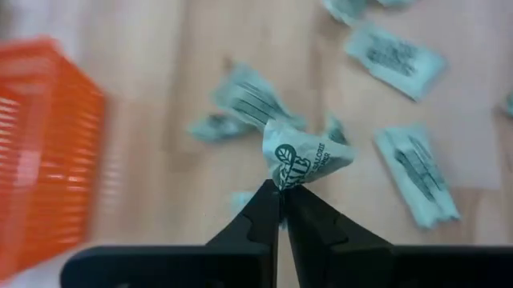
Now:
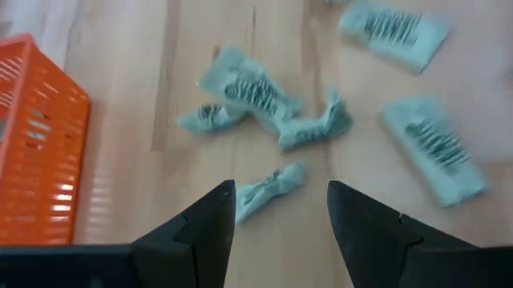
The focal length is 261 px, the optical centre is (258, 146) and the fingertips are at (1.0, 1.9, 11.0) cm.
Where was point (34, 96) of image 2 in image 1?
[57, 98]
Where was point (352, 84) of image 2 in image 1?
[352, 106]
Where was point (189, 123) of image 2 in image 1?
[199, 131]
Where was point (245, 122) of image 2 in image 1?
[251, 134]
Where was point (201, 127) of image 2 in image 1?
[209, 135]
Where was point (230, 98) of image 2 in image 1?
[238, 112]
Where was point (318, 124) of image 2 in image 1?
[317, 141]
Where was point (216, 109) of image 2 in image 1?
[224, 119]
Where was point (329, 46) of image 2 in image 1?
[333, 67]
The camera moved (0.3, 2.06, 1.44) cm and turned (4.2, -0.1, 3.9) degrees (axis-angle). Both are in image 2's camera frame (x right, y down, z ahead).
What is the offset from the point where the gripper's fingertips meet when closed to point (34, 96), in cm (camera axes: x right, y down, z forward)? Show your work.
In image 1: (57, 98)
Lens distortion: small
Corrected for the turn = (57, 98) rotated by (-4.2, 0.1, -3.9) degrees = (57, 131)
Parallax in y = 131 - 96 = 35 px
Pixels from centre = 131 - 146 = -15 px
Depth = (focal length × move down - pixels from centre × move ahead) / parallax = (261 × 2.06 - (-15) × 1.44) / 35 = (537.66 - (-21.6)) / 35 = 559.26 / 35 = 16.0 cm
Right of the camera ≈ -14.0 cm
Down from the camera ≈ -3.1 cm
From the fingertips = (right, down, depth) - fingertips = (-14.0, -3.1, 16.0) - (1.0, 1.9, 11.0) = (-15.0, -5.0, 5.0) cm
Between the fingers? no
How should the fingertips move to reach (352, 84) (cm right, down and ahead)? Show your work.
In image 1: (352, 106)
Lens distortion: small
Corrected for the turn = (352, 106) rotated by (-4.2, 0.1, -3.9) degrees = (349, 119)
Parallax in y = 119 - 84 = 35 px
Pixels from centre = 119 - 146 = -27 px
Depth = (focal length × move down - pixels from centre × move ahead) / parallax = (261 × 2.06 - (-27) × 1.44) / 35 = (537.66 - (-38.88)) / 35 = 576.54 / 35 = 16.5 cm
Right of the camera = (x - centre x) × depth / focal length = (352 - 258) × 16.5 / 261 = 5.9 cm
Down from the camera = (y - centre y) × depth / focal length = (84 - 146) × 16.5 / 261 = -3.9 cm
From the fingertips = (right, down, depth) - fingertips = (5.9, -3.9, 16.5) - (1.0, 1.9, 11.0) = (4.9, -5.8, 5.5) cm
Between the fingers? no
